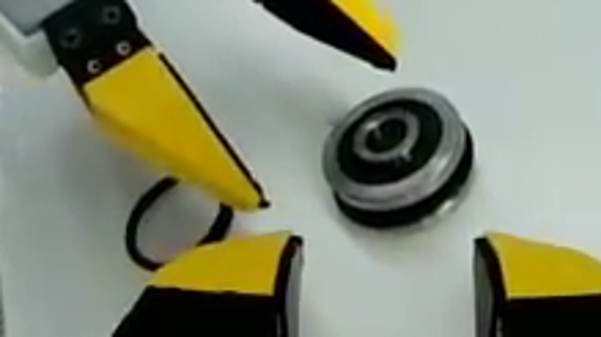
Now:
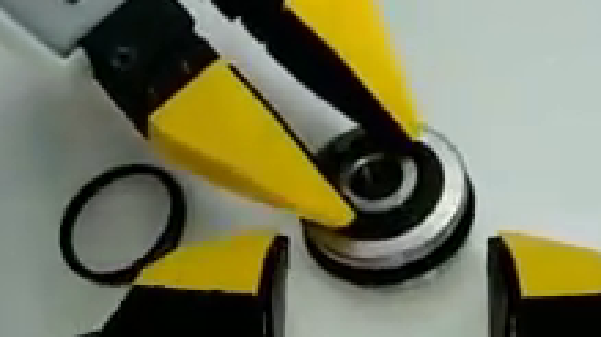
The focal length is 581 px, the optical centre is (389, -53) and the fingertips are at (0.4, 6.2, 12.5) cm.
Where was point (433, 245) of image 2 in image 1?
[436, 183]
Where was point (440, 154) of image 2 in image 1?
[439, 110]
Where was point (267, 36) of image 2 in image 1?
out of view
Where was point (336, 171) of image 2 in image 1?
[348, 136]
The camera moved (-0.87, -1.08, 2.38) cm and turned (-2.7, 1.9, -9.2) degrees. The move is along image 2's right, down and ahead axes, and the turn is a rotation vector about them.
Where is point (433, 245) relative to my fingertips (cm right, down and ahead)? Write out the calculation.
In image 1: (436, 183)
Lens distortion: too large to triangulate
Depth ≈ 11.6 cm
Right of the camera ≈ 1.0 cm
Down from the camera ≈ 6.6 cm
Offset = (right, down, depth) - fingertips = (1.0, 6.6, 11.6) - (0.4, 6.2, 12.5) = (0.6, 0.4, -0.9) cm
Between the fingers? yes
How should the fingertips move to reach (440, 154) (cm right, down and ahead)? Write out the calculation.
In image 1: (439, 110)
Lens distortion: small
Corrected for the turn = (439, 110) rotated by (2.7, -1.9, 9.2) degrees = (395, 85)
Shift in y = 85 - 154 = -69 px
Pixels from centre = 85 - (-53) = 138 px
Depth = (focal length · move down - pixels from centre · move ahead) / shift = (581 · (-1.08) - 138 · 2.38) / (-69) = (-627.48 - 328.44) / (-69) = -955.92 / (-69) = 13.9 cm
Right of the camera ≈ 1.3 cm
Down from the camera ≈ 5.2 cm
Offset = (right, down, depth) - fingertips = (1.3, 5.2, 13.9) - (0.4, 6.2, 12.5) = (0.9, -1.0, 1.4) cm
Between the fingers? maybe
